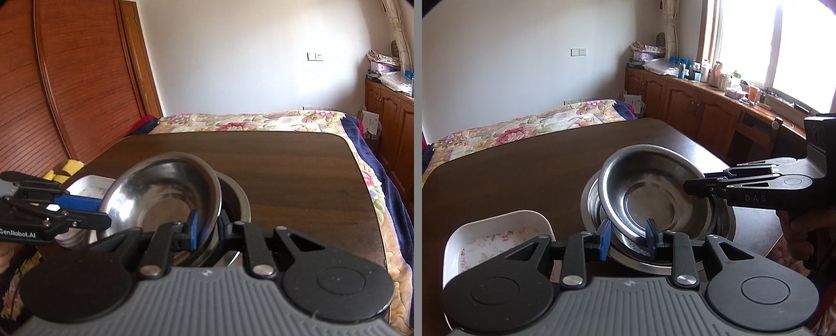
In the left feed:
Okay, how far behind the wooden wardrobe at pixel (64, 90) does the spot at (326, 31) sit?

48 cm

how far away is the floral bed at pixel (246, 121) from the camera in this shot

128 cm

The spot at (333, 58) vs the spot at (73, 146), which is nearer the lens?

the spot at (73, 146)

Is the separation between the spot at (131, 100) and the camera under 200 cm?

yes

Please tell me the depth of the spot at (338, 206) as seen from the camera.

21 cm

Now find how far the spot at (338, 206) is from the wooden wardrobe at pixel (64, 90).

123 cm

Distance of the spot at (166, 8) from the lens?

165 cm

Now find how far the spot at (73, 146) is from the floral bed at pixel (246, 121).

111 cm

